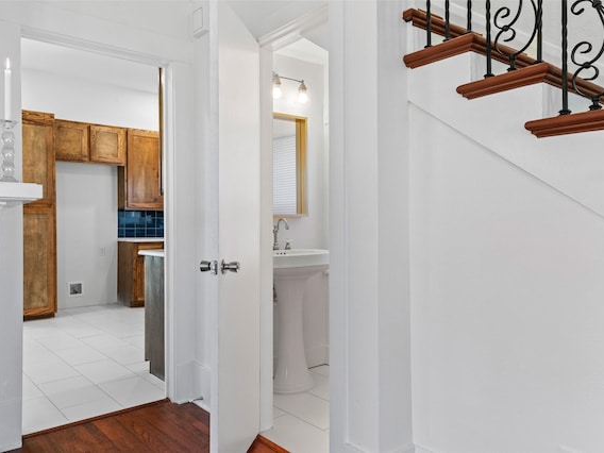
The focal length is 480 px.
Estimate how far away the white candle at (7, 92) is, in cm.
198.8
